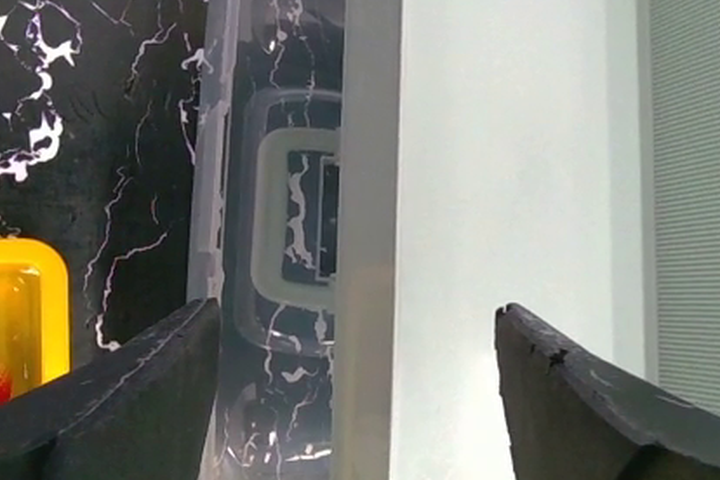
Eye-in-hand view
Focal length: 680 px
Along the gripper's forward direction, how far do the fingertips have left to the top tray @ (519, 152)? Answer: 5 in
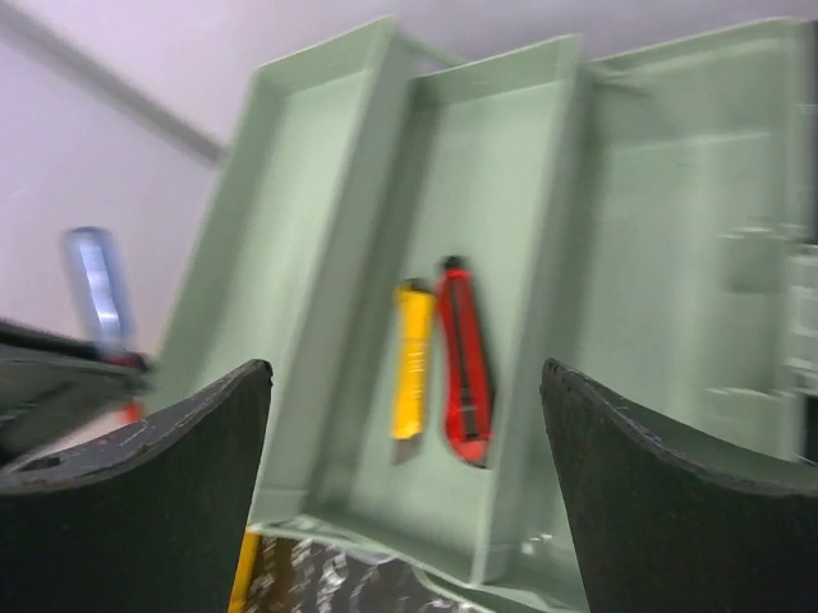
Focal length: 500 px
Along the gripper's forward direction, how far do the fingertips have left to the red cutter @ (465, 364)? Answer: 5 in
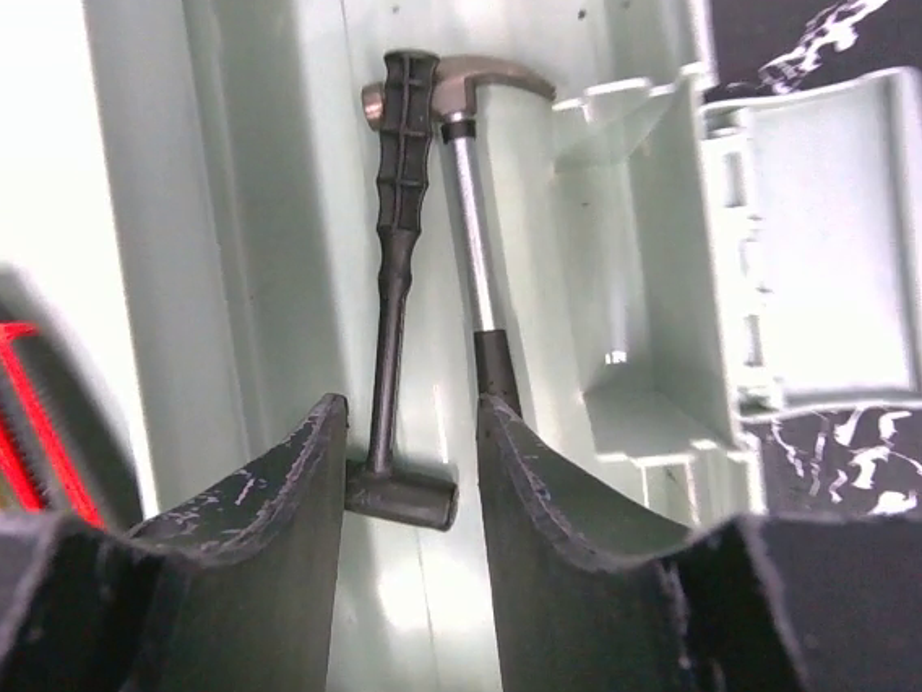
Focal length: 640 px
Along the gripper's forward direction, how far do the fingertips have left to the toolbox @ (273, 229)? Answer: 6 in
